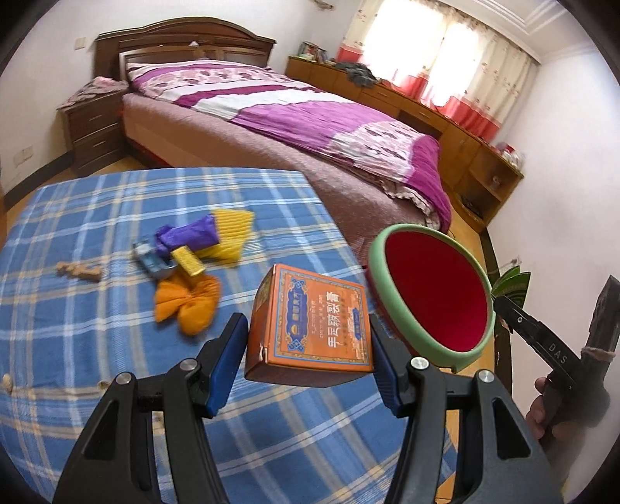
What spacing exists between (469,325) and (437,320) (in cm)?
9.9

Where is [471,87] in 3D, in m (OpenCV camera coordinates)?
(2.068, -2.141, 1.880)

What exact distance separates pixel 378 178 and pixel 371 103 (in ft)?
8.070

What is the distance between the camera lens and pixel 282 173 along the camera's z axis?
0.437 m

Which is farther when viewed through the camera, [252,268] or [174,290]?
[252,268]

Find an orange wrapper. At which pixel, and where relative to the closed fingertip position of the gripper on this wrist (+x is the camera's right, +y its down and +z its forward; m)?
[186,299], offset (-0.112, 0.005, 0.068)

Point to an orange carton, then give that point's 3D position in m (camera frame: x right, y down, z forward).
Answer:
(314,326), at (0.003, 0.028, 0.093)

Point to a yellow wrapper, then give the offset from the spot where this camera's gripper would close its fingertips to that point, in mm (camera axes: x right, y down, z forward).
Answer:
(231, 233), offset (-90, -63, 142)

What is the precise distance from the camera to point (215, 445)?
13.4 cm

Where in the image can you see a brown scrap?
(80, 270)

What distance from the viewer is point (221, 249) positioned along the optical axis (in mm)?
251

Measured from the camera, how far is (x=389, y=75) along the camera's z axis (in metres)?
2.387

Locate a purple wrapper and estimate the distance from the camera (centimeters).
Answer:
(190, 237), 23.3 centimeters

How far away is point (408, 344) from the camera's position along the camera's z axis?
0.809ft

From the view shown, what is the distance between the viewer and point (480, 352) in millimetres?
256

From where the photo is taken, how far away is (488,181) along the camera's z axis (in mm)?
1898

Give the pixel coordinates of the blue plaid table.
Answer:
(97,349)

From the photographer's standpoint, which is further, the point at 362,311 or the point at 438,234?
the point at 438,234

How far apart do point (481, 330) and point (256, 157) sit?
811 mm

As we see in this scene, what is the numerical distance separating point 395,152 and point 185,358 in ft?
3.582

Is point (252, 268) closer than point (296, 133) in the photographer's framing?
Yes

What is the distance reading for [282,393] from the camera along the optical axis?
18.2 centimetres

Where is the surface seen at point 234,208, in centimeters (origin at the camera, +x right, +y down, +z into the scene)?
(-10.5, -6.9, 32.7)
